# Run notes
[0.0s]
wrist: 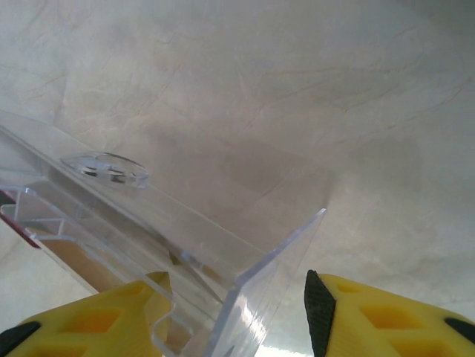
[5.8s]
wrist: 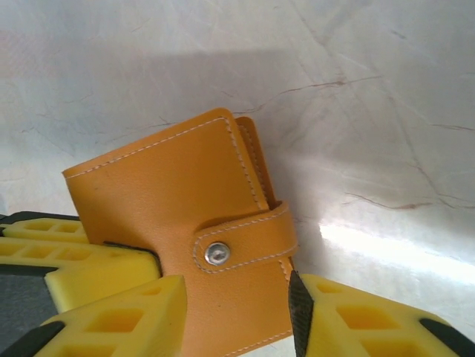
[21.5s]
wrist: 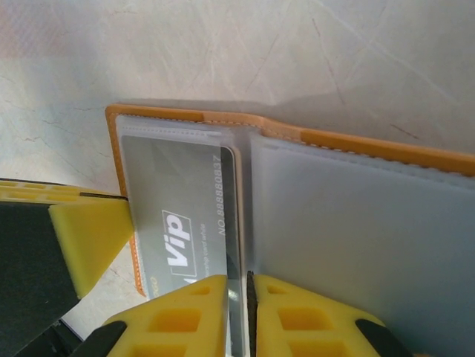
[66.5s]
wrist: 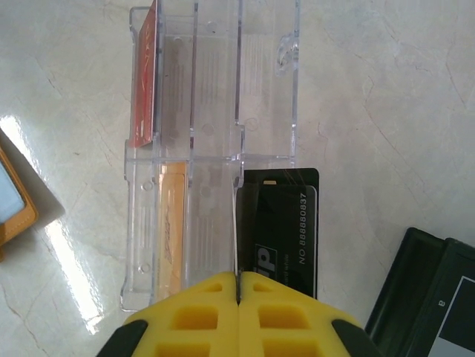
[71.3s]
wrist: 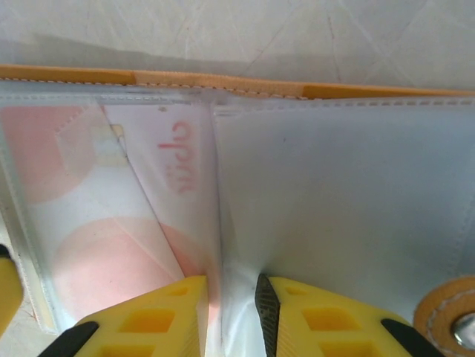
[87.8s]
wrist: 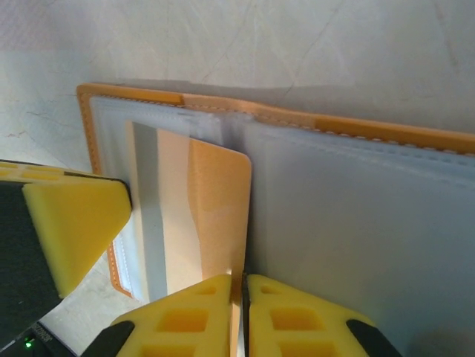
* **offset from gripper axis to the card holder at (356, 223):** 26 mm right, 35 mm up
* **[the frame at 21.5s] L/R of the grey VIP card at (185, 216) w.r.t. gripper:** Left
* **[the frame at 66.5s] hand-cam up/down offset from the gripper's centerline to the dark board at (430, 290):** 67 mm down
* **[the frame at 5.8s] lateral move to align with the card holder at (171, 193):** 26 mm left
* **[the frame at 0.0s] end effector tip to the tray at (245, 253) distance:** 58 mm
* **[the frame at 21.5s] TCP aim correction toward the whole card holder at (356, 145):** 29 mm right, 48 mm up
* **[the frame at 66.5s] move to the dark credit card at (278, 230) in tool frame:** 16 mm right, 3 mm up, 27 mm forward
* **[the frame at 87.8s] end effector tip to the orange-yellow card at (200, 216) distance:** 27 mm
